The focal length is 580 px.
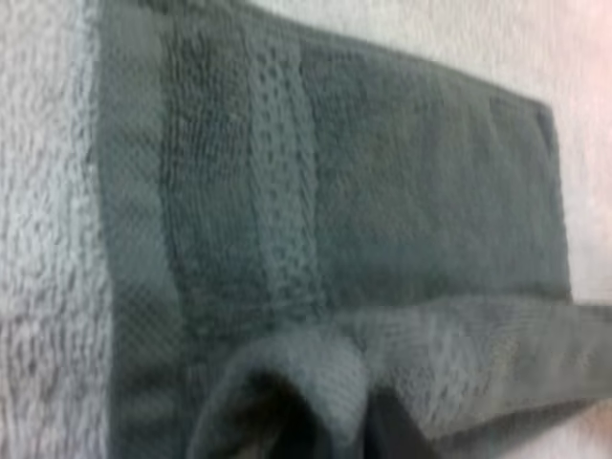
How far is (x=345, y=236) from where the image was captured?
131mm

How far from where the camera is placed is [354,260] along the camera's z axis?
13.1 cm

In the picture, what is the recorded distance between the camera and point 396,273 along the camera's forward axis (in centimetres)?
14.0

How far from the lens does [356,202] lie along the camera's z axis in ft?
0.441

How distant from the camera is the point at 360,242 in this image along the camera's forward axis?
0.133 m
